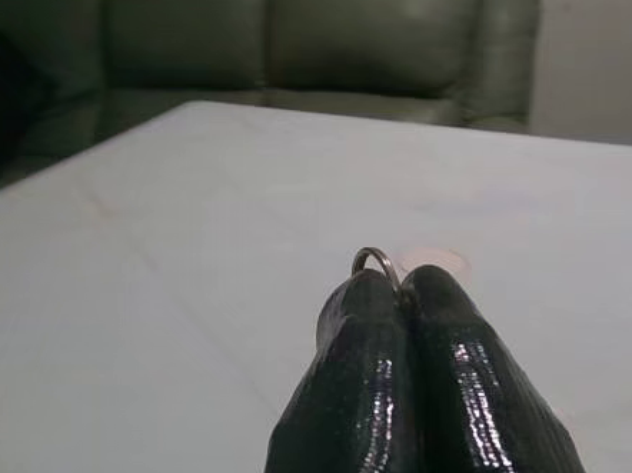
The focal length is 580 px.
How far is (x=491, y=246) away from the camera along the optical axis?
424mm

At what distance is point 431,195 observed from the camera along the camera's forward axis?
1.771 feet

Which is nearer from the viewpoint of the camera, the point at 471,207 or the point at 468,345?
the point at 468,345

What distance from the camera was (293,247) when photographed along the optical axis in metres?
0.423

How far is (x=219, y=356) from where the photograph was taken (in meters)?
0.304

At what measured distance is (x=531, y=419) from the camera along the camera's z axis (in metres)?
0.062

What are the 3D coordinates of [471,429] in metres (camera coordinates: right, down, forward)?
(0.017, 0.021, 0.061)

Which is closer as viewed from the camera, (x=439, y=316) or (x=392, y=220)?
(x=439, y=316)

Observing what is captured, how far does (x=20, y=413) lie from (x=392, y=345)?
25.0cm

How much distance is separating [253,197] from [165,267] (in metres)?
0.140

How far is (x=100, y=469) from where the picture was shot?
0.235 meters

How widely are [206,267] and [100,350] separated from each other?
4.04 inches

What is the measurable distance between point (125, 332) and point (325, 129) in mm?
581

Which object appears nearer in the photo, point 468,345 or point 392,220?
point 468,345

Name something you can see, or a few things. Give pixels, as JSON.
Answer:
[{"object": "thin metal ring", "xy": [375, 263]}]

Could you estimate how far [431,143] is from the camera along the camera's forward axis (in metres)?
0.835

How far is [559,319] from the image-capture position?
33.4 centimetres

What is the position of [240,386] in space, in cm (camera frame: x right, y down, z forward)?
(-3.6, 7.2, 28.2)
